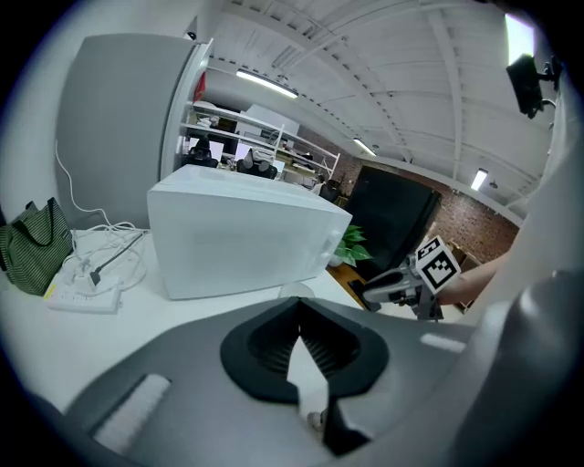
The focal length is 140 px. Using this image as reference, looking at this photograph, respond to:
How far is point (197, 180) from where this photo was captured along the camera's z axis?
21.9 cm

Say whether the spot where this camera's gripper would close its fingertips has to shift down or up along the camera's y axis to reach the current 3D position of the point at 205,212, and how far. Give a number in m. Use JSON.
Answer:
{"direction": "up", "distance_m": 0.082}

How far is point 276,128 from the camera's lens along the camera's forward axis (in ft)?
8.637

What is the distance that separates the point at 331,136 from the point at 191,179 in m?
4.857

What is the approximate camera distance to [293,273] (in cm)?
38.7

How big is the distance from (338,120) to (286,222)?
4532 mm

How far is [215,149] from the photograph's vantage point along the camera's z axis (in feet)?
6.530

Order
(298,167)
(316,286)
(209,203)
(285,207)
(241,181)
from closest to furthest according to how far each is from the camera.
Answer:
(209,203), (285,207), (241,181), (316,286), (298,167)

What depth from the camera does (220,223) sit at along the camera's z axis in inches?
8.21

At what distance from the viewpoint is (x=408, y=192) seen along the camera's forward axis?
1.448 feet

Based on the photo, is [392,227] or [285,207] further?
[392,227]

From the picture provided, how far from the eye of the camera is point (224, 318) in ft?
0.226

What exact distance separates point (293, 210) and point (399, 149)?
446.3cm

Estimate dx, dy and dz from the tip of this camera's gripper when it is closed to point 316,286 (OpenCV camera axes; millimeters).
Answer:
(68, 133, 333)

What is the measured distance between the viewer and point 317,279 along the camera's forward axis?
47.8 cm

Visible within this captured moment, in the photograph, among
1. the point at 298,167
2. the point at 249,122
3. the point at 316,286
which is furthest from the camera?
the point at 298,167

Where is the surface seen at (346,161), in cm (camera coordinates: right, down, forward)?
(210.0, -279.9, 497.4)

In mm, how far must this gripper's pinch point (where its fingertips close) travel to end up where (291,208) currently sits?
184

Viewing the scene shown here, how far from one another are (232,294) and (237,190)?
0.257 metres

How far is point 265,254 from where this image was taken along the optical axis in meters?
0.294

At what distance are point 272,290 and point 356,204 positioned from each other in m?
0.544

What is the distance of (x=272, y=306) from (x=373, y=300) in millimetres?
260

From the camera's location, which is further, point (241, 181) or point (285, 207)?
point (241, 181)

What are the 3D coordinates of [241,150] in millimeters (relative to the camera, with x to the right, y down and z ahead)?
(-955, -1480, 2221)

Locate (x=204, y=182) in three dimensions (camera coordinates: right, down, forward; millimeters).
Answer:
(-162, -89, 219)

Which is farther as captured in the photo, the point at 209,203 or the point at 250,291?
the point at 250,291

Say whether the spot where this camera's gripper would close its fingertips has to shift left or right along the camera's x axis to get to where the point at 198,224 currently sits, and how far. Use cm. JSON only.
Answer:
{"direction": "left", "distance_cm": 15.7}
